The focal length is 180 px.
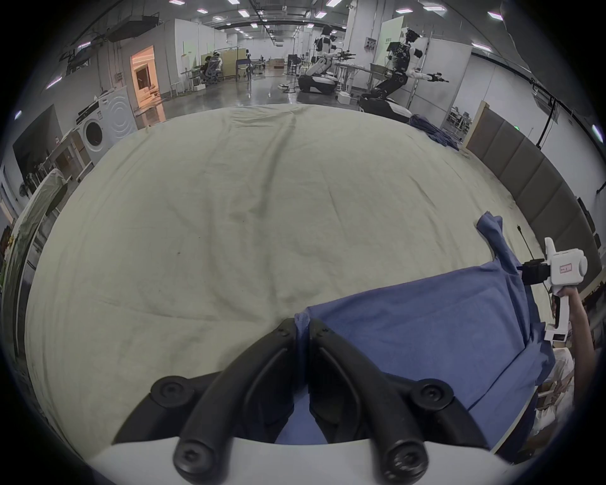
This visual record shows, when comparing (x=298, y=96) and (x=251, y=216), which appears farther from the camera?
(x=298, y=96)

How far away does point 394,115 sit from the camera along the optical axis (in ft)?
5.664

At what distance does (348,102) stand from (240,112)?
9.717 ft

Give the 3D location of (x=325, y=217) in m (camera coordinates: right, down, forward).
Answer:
(0.029, -0.033, 0.227)

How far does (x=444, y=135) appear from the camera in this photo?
63.3cm

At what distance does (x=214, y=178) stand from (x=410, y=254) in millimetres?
312

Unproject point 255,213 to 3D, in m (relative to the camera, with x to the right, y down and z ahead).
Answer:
(-0.059, -0.037, 0.219)

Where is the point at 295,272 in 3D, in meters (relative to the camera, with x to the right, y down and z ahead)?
(-0.008, 0.029, 0.181)

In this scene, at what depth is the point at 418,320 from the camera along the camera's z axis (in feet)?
0.485

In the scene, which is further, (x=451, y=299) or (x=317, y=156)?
(x=317, y=156)

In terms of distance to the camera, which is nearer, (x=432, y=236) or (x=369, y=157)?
(x=432, y=236)

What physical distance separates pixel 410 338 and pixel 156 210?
1.205 feet

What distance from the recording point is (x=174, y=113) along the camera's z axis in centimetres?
217.8

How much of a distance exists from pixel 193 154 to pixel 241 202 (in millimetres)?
212

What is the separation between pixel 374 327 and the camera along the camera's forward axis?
0.471 feet

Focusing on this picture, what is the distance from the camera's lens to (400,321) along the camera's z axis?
147mm

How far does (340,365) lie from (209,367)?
0.408ft

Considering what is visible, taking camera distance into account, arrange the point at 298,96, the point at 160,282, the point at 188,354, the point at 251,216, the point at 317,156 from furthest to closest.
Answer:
1. the point at 298,96
2. the point at 317,156
3. the point at 251,216
4. the point at 160,282
5. the point at 188,354

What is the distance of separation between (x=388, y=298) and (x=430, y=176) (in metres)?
0.366

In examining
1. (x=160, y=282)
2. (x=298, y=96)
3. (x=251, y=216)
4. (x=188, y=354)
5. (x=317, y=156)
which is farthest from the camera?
(x=298, y=96)

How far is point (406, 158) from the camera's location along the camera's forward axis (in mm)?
382

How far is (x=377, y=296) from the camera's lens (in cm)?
16.0

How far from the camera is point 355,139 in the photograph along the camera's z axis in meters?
0.397
